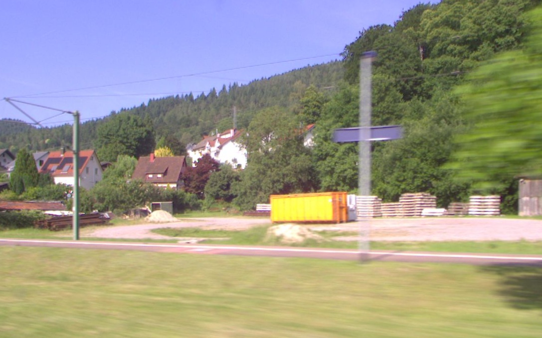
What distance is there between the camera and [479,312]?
26.4 ft

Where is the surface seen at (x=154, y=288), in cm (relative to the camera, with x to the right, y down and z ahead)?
(-264, 261, 1090)

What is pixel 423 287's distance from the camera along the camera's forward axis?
9.48m

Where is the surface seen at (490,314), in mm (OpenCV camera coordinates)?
(3591, 2293, 7870)

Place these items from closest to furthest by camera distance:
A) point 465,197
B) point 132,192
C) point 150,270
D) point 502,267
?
point 502,267
point 150,270
point 465,197
point 132,192

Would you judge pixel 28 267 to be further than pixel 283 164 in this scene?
No

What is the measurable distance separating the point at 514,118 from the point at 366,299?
4687 mm

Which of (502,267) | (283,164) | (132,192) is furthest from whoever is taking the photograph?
(283,164)

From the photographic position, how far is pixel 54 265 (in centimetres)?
1377

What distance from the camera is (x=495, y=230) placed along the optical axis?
31623 millimetres

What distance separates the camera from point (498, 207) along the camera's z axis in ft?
161

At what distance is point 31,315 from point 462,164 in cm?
700

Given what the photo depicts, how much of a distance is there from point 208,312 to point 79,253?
27.1ft

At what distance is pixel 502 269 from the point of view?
32.2 ft

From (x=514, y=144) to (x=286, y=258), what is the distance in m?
7.49

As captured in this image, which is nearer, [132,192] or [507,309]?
[507,309]

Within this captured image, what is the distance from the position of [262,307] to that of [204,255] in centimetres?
475

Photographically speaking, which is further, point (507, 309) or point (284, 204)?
point (284, 204)

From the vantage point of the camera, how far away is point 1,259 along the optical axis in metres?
15.0

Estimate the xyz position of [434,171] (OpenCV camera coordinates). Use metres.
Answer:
(20.32, 0.45, 61.49)

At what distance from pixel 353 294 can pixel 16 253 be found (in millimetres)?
11276

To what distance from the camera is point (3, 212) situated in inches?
1881

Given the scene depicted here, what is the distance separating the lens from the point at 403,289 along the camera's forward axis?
9.45m
